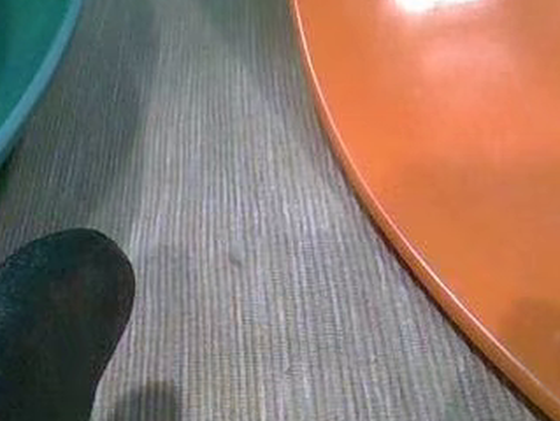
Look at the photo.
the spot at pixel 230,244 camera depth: 129 mm
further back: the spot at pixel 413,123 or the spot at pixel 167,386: the spot at pixel 413,123
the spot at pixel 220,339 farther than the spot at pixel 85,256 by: 26 mm
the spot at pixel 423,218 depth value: 122 mm
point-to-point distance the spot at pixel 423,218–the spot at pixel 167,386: 51 mm
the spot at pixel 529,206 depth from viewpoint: 120 mm
